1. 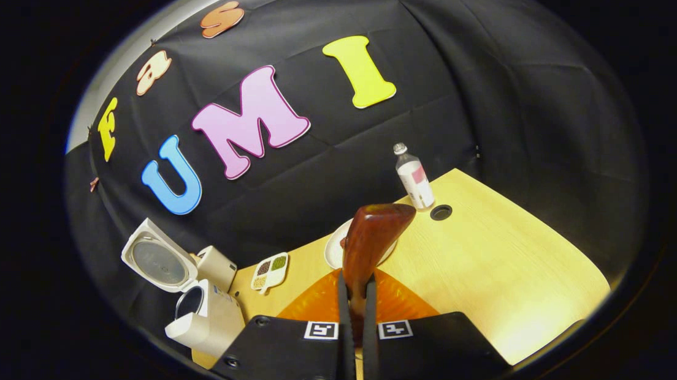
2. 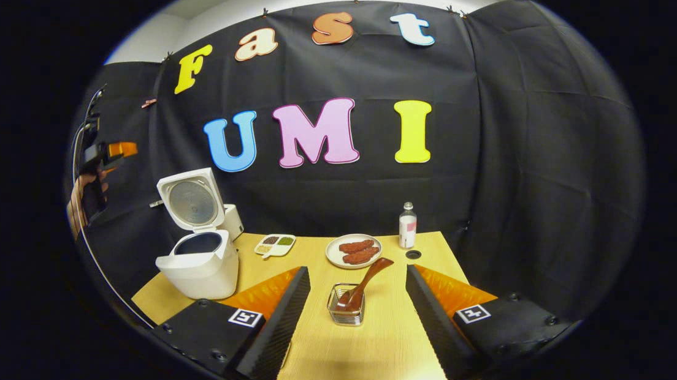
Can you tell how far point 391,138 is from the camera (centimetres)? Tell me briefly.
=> Roughly 77.3 cm from the viewpoint.
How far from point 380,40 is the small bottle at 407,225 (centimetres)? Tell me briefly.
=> Close to 91.8 cm.
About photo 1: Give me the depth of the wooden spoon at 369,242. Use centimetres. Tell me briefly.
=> Roughly 9.7 cm from the viewpoint.
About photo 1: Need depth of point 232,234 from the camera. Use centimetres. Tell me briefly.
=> About 72.1 cm.
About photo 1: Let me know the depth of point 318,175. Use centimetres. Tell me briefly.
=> Around 65.6 cm.
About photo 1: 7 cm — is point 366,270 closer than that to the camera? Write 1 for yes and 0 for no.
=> 0
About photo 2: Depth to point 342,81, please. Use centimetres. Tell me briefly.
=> Roughly 71.9 cm from the viewpoint.
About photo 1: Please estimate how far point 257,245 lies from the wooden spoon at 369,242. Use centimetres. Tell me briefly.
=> Straight line: 78.0 cm.
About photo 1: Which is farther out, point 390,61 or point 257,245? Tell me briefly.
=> Point 257,245, by depth.
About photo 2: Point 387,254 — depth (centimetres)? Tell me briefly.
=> Roughly 63.5 cm from the viewpoint.
